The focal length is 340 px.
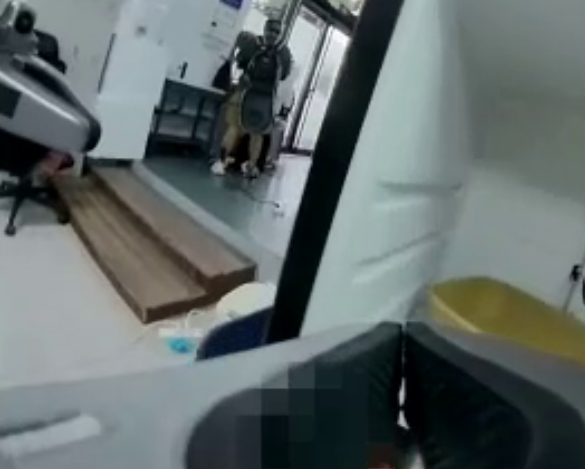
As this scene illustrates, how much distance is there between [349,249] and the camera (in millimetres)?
156

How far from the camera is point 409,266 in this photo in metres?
0.237

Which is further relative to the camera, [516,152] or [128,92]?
[128,92]

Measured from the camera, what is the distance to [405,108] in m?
0.138

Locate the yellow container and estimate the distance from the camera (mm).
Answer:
(534,318), 249 mm

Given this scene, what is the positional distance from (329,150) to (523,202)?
22.3 centimetres

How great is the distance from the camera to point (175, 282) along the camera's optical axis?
1997mm

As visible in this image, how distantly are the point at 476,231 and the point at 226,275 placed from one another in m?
1.857

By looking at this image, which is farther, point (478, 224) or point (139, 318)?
point (139, 318)

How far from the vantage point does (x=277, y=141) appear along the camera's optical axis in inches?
155.35

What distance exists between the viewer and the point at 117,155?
9.703 feet

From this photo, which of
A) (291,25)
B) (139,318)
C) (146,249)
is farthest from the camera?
(291,25)

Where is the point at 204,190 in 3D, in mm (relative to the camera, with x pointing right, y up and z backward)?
(-740, 344, -2903)

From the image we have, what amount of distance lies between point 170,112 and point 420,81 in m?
3.718

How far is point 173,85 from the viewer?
3283mm

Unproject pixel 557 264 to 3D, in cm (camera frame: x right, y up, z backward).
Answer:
(23.3, -4.0, -24.8)

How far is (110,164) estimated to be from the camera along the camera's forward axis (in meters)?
2.990

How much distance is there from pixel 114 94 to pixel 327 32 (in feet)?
10.551
